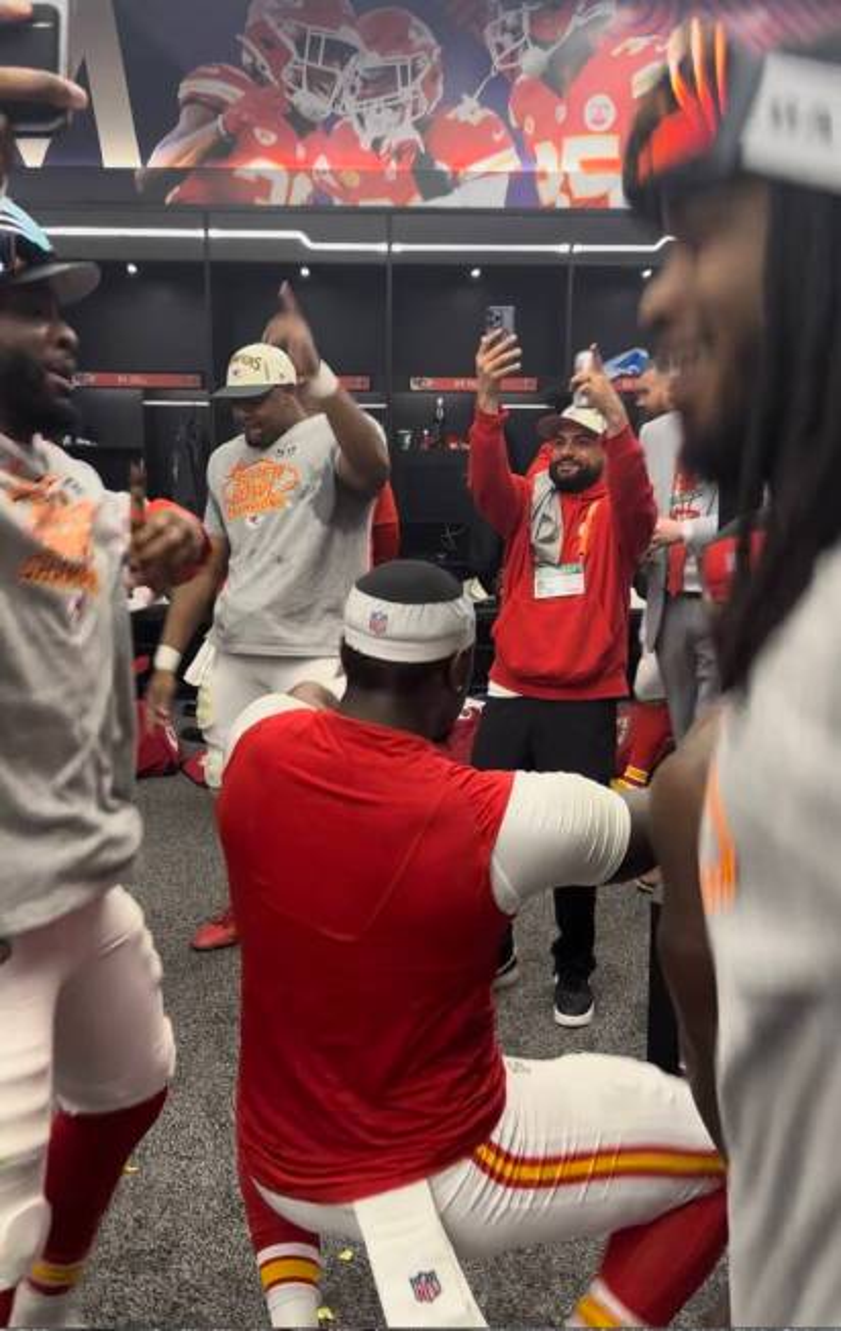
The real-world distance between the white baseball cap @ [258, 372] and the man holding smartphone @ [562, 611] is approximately 1.09 meters.
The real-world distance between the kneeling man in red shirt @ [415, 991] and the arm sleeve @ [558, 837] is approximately 0.32 meters.
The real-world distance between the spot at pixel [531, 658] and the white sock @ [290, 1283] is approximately 1.89 meters.
